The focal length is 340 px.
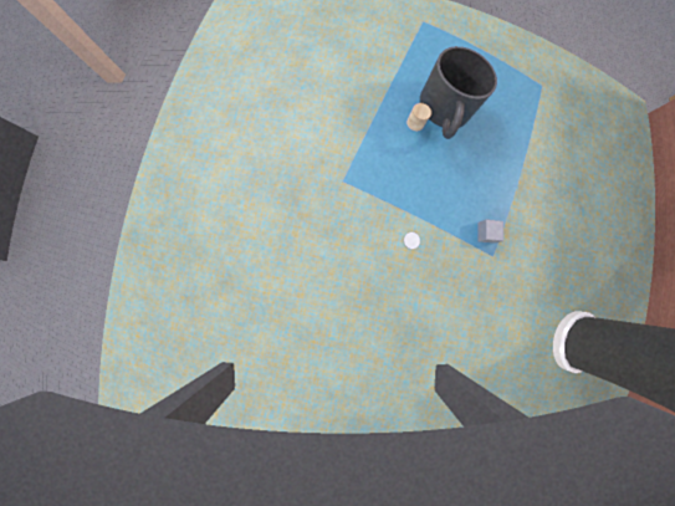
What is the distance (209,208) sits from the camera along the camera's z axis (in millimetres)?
409

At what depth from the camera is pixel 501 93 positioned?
1.424ft

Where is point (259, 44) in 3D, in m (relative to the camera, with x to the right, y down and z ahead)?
(-0.115, -0.314, 0.431)

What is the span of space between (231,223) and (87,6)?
236.8cm

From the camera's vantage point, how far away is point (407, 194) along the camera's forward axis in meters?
0.416

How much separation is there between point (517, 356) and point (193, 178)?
500mm

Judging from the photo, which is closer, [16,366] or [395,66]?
[395,66]

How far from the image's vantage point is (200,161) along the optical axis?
1.358 feet

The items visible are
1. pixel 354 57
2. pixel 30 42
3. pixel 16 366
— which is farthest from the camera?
pixel 30 42

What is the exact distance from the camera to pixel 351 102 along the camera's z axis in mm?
425

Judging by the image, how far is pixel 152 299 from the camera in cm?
39.8

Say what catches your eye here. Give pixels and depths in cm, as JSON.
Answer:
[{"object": "coin", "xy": [412, 240], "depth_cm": 41.1}, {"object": "cylinder", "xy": [419, 117], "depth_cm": 38.8}, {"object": "mug", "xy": [465, 78], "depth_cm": 39.9}, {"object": "cube", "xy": [490, 231], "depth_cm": 39.0}]

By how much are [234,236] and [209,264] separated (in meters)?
0.047

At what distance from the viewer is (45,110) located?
50.70 inches

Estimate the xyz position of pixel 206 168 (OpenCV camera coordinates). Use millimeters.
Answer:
(-171, -113, 413)

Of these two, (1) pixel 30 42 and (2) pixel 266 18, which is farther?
(1) pixel 30 42

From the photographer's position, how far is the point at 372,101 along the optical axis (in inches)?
16.79

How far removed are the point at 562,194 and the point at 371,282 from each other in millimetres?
323
